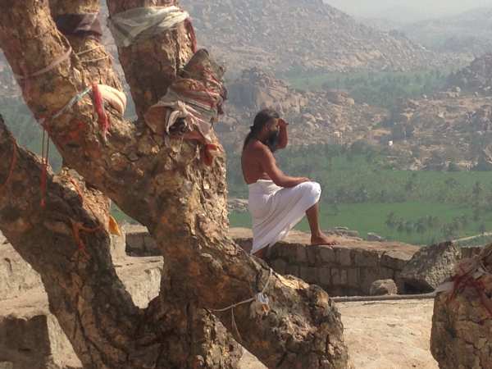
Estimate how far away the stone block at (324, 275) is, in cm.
910.9
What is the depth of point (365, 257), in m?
9.023
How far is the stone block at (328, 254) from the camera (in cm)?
907.8
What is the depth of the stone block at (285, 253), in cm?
910.2
